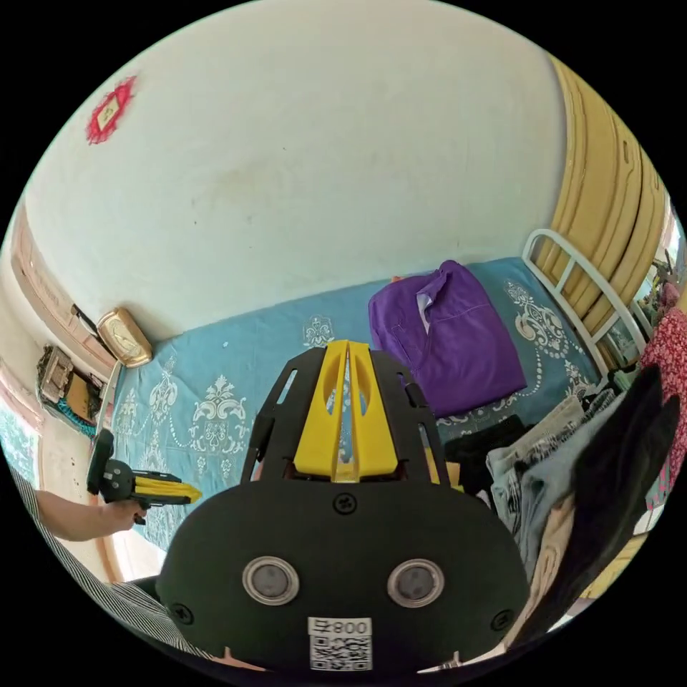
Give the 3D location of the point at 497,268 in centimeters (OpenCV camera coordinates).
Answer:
(56.0, -29.0, 58.4)

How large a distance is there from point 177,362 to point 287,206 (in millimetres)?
727

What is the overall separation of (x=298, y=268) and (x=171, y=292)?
1.654ft

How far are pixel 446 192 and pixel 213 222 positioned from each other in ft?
2.124

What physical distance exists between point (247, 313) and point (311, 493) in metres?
0.765

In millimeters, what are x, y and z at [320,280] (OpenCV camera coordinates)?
(-83, -220, 641)

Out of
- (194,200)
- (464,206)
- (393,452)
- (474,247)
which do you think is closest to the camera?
(393,452)

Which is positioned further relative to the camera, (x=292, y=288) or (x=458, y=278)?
(x=292, y=288)

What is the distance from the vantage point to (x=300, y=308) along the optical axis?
2.143 ft

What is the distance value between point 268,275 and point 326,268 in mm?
188

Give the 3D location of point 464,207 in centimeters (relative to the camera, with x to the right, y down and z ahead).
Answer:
(35.4, -41.6, 45.1)

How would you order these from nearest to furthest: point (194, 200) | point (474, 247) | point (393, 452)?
1. point (393, 452)
2. point (194, 200)
3. point (474, 247)

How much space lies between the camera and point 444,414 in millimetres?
375

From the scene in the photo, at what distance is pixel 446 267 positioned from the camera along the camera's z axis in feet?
1.688

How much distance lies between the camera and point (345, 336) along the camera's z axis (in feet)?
1.843

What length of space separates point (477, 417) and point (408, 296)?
0.341 meters

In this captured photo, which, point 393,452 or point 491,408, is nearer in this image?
point 393,452

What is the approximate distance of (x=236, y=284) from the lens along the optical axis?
23.64 inches

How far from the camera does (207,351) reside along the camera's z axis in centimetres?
64.2

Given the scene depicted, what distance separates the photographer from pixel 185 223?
0.387 m

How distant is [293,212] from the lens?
17.47 inches

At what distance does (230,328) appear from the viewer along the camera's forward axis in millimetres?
676

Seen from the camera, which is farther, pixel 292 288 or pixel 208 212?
pixel 292 288
